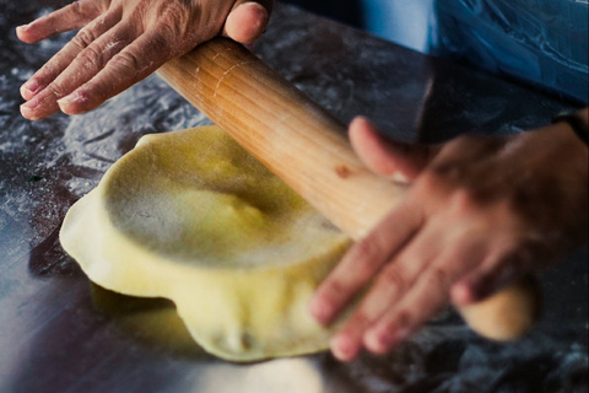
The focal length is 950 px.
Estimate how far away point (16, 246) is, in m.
0.768
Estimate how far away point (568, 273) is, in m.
0.703
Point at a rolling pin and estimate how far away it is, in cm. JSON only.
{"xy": [315, 156], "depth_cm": 65.9}
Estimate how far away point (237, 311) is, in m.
0.649
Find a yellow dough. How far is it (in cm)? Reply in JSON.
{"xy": [207, 242], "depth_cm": 68.9}
